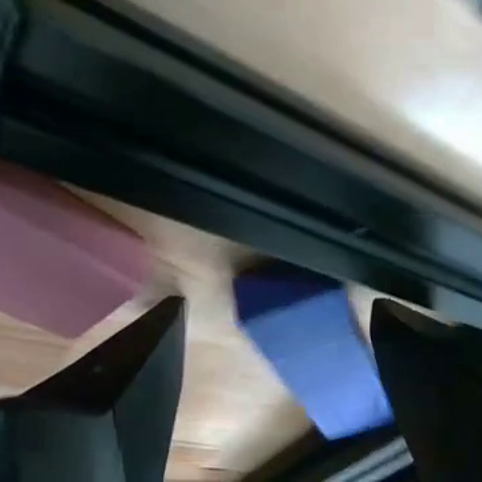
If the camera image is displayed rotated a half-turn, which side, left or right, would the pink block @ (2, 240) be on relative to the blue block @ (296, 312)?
Right.

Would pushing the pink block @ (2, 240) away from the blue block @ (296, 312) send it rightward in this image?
No.

